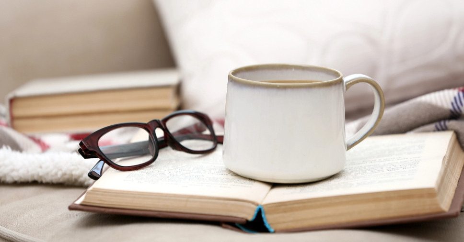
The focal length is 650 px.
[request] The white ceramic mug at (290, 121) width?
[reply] around 4.6 in
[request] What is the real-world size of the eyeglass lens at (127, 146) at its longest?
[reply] around 1.8 in
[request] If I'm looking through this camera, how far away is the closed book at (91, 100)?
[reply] around 27.8 in
